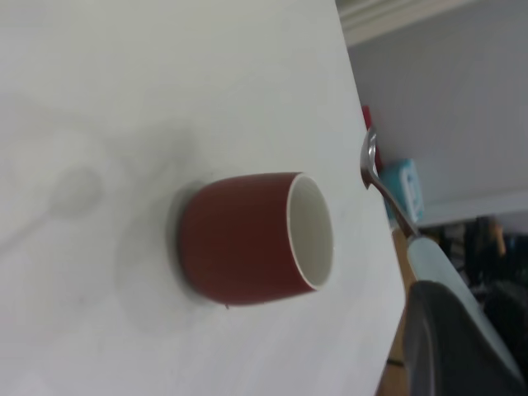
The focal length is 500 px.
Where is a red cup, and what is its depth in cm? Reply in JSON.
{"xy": [256, 242], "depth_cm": 31.1}
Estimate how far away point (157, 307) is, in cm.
32.3
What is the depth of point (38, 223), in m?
0.258
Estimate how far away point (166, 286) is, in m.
0.333
